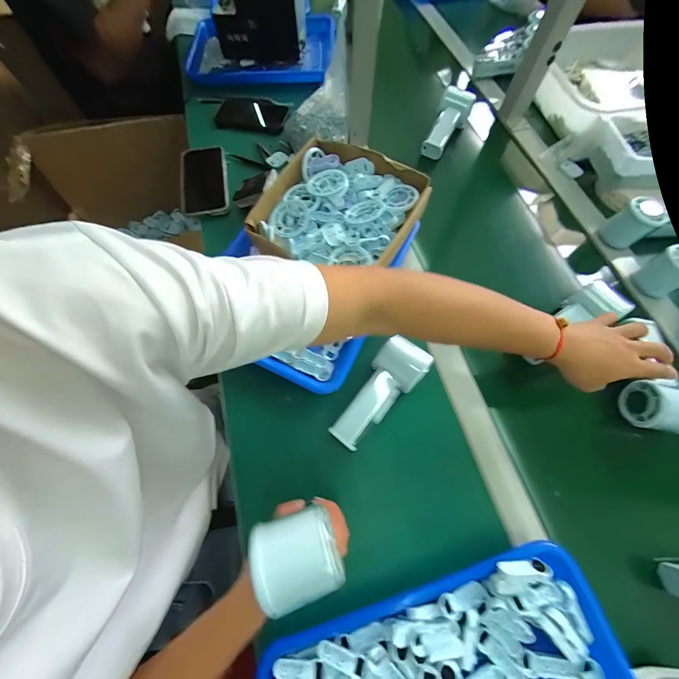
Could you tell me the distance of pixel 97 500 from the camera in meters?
0.18

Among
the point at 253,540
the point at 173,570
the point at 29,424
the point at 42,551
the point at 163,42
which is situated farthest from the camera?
the point at 163,42

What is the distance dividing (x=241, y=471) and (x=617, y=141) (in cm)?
74.0

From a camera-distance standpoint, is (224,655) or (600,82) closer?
(224,655)

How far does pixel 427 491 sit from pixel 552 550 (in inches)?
5.06

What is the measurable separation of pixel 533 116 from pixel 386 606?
33.51 inches

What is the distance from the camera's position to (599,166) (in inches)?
20.81

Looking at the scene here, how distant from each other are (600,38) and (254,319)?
0.88m

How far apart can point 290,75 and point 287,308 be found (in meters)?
0.69

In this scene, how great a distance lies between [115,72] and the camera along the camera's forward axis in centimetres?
66.0

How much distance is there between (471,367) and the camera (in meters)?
0.52

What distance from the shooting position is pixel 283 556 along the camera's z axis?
0.712 ft

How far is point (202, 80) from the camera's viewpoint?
63.2 cm

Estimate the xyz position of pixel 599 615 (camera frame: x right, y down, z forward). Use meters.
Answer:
(0.255, 0.271, 0.289)

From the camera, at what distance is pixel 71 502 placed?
0.547 feet

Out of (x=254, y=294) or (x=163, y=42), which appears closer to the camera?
(x=254, y=294)

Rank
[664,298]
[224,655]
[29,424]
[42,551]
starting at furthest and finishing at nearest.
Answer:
[664,298] → [224,655] → [42,551] → [29,424]

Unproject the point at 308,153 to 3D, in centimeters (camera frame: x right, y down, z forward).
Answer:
(-4.6, -27.5, 43.4)

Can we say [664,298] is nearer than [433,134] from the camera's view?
Yes

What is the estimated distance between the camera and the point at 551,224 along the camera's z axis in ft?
1.97

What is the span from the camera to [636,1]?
68.3cm

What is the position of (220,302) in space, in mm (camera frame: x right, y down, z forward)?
(-75, -23, 185)

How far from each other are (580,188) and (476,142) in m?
0.25
